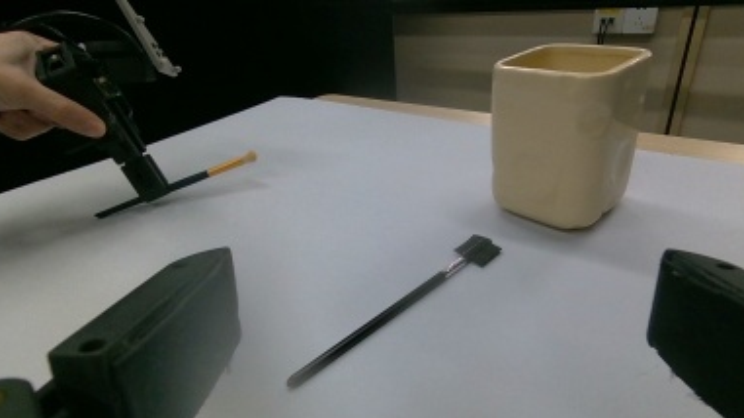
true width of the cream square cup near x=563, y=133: 96 mm
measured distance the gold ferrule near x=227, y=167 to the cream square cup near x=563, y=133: 327 mm
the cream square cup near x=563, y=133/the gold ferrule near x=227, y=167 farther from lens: The gold ferrule
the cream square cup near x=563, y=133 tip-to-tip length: 138 mm
